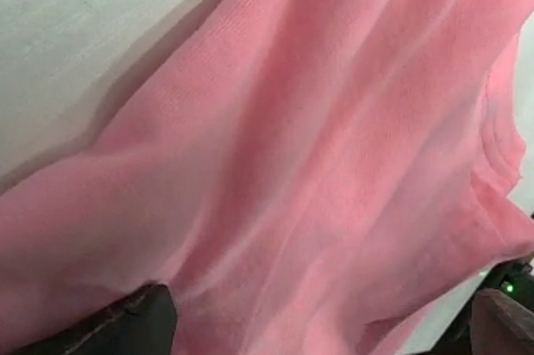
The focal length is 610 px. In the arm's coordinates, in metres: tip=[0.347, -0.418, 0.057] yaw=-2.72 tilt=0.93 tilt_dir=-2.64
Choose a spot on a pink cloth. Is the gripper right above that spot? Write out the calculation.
Pink cloth: at (309, 172)
Where the gripper would land: (261, 264)
Offset right in the picture ≈ 0.022 m
Offset up in the picture ≈ 0.015 m
Picture right, in the arm's axes = (cos(yaw), sin(yaw)) = (cos(-2.72), sin(-2.72)) = (-0.912, -0.409)
Picture up, in the arm's axes = (-sin(yaw), cos(yaw)) = (0.409, -0.912)
Move = offset right × picture right + offset up × picture up = 0.022 × (-0.912, -0.409) + 0.015 × (0.409, -0.912) = (-0.014, -0.023) m
Goal = tip + move = (0.347, -0.418) + (-0.014, -0.023) = (0.333, -0.441) m
Distance to move = √((-0.014)² + (-0.023)²) = 0.027 m
Lined up (within 0.02 m)? 0.027 ≥ 0.02, so no
